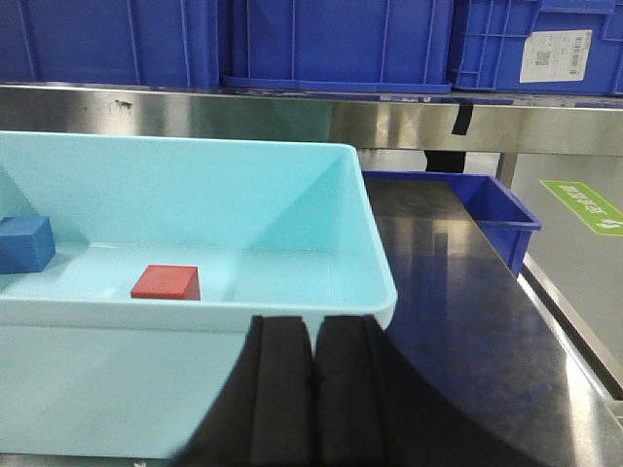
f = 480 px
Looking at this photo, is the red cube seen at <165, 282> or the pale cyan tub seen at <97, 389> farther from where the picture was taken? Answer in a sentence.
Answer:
Measured from the camera, the farther of the red cube seen at <165, 282> and the pale cyan tub seen at <97, 389> is the red cube.
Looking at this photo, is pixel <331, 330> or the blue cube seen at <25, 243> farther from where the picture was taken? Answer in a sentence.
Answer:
Measured from the camera, the farther of pixel <331, 330> and the blue cube seen at <25, 243> is the blue cube seen at <25, 243>.
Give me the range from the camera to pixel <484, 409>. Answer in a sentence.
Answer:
Seen from the camera, pixel <484, 409> lies at a depth of 28.6 cm.
